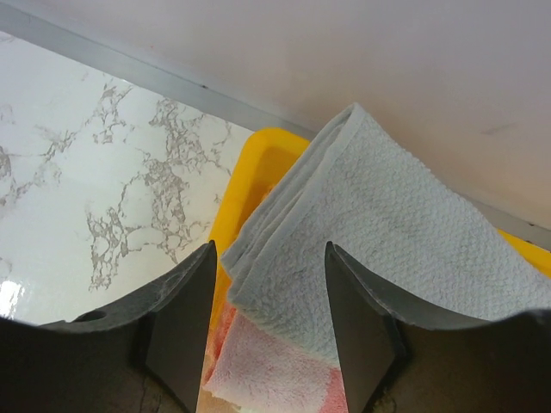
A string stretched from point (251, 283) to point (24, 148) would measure 6.9 in.
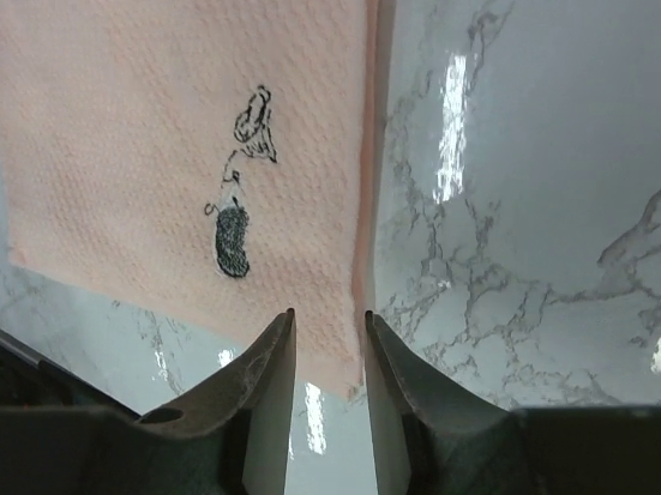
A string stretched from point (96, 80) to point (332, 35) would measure 5.1 in.
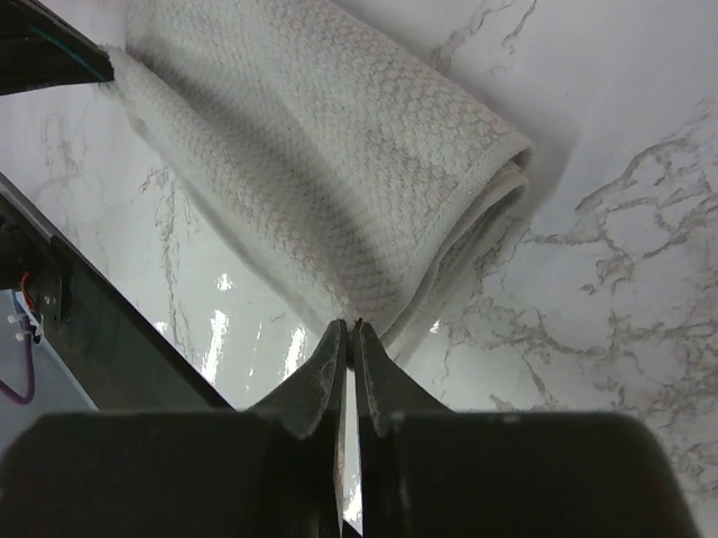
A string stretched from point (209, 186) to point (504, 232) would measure 5.1 in.
